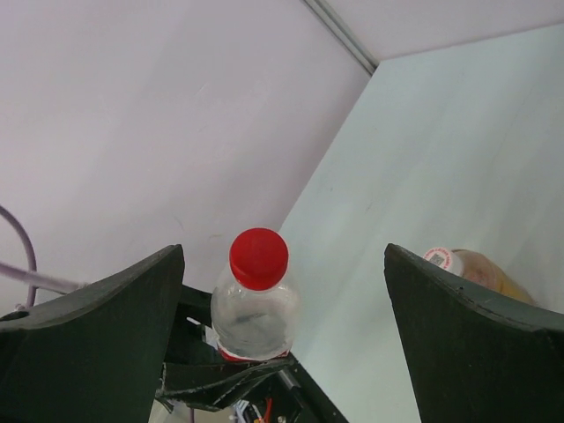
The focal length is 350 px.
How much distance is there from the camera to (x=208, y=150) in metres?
0.800

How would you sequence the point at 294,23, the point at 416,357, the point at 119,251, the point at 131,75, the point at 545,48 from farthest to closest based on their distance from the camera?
the point at 294,23
the point at 119,251
the point at 131,75
the point at 545,48
the point at 416,357

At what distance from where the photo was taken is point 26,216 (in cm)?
67.1

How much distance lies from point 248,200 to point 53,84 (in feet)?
1.525

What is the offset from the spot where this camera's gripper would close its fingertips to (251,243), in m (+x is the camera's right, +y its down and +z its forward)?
(-0.017, -0.001, 0.029)

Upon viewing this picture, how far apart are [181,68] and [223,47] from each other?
0.106 metres

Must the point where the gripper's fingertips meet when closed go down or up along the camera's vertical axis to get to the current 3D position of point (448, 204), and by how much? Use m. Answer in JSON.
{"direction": "up", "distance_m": 0.030}

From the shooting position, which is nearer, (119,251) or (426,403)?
(426,403)

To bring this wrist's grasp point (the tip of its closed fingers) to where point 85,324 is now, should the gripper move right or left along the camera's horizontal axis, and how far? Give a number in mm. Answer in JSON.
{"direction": "left", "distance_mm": 44}

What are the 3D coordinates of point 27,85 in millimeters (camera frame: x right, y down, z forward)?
(-473, -236, 624)

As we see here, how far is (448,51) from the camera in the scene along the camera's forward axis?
705 millimetres

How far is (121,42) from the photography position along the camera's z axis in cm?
67.3

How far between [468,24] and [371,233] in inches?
17.20

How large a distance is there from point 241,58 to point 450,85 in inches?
17.77

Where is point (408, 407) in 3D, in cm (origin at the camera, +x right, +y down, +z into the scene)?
(15.8, 25.0, 44.0)

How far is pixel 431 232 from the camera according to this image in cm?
53.7

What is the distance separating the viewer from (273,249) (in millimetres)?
178

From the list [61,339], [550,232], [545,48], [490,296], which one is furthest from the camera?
[545,48]

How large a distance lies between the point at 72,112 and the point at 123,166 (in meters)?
0.137

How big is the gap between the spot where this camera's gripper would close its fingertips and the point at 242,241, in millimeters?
37

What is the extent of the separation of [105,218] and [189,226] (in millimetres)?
183

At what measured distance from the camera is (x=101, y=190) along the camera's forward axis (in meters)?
0.721

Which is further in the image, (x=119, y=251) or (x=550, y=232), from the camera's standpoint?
(x=119, y=251)

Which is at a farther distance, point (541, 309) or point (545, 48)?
point (545, 48)

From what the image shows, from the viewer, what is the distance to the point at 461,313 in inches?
3.31

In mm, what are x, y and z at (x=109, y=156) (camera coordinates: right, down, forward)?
(-367, -119, 713)

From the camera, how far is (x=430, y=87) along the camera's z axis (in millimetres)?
695
